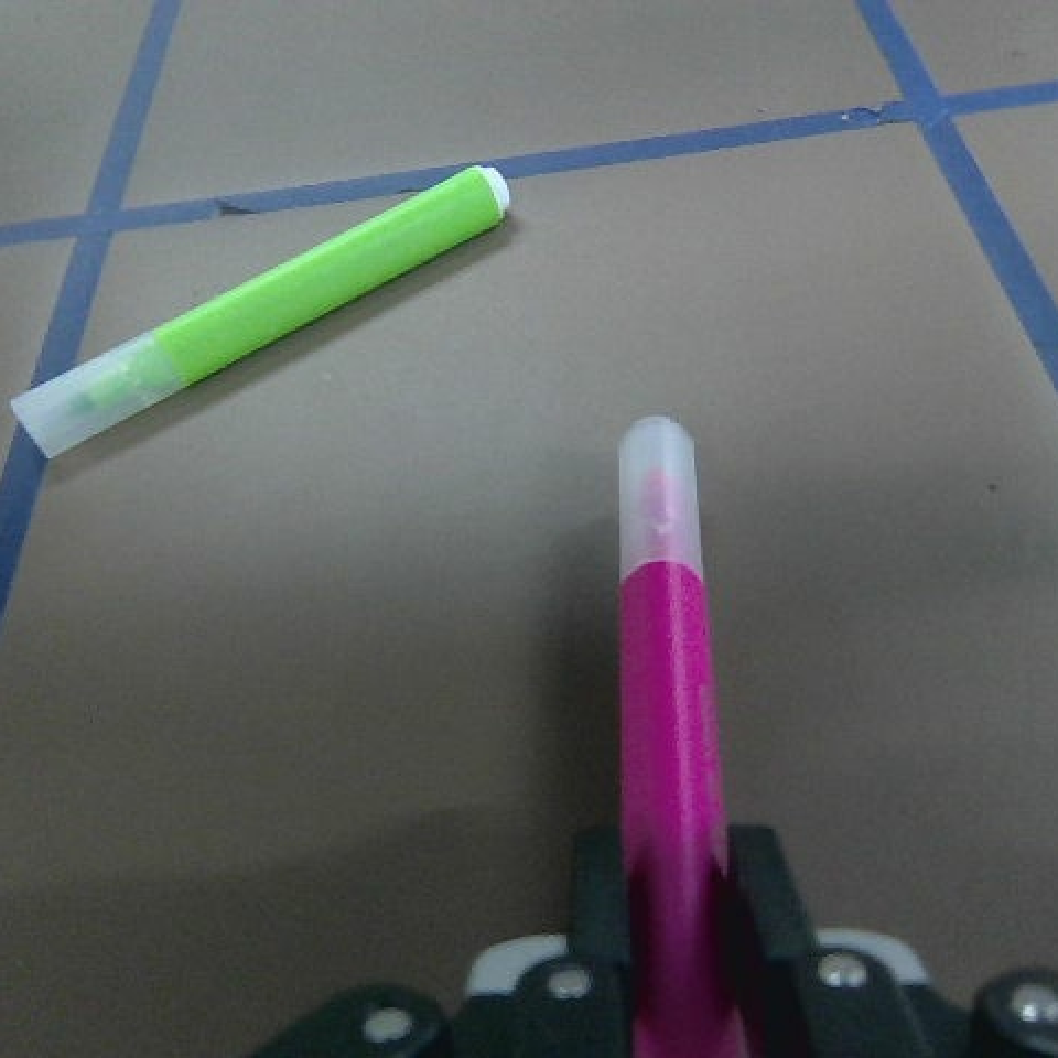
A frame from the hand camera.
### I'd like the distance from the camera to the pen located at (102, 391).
approximately 237mm

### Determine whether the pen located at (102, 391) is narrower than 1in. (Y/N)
Y

